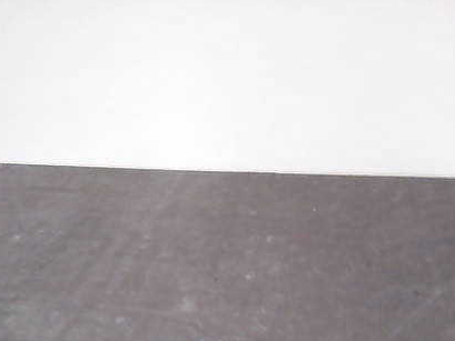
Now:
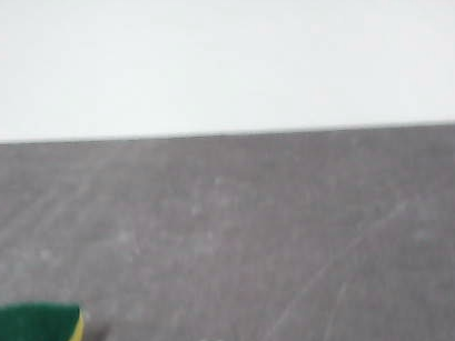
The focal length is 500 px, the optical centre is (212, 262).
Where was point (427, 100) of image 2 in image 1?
out of view
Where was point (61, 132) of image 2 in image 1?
[119, 160]
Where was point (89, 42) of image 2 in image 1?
[151, 83]
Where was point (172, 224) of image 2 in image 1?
[229, 294]
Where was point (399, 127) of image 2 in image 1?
[443, 179]
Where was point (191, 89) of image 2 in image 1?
[245, 130]
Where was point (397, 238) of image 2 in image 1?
[432, 332]
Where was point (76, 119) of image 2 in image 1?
[134, 150]
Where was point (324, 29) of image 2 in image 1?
[378, 85]
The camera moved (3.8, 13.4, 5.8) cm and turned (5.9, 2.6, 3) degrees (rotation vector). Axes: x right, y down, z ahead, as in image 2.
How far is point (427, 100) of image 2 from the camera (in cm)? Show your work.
Same point in image 1: out of view, so can't triangulate
Estimated depth ≈ 73.0 cm
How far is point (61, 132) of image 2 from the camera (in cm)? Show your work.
Same point in image 1: (119, 160)
Lens distortion: small
Corrected for the turn = (119, 160) rotated by (-5.9, -2.6, -3) degrees = (93, 218)
Shift in y = 218 - 132 = 86 px
Pixels from centre = 218 - 262 = -44 px
Depth = (focal length × move down - pixels from centre × move ahead) / shift = (500 × 13.4 - (-44) × 5.8) / 86 = (6700 - (-255.2)) / 86 = 6955.2 / 86 = 80.9 cm
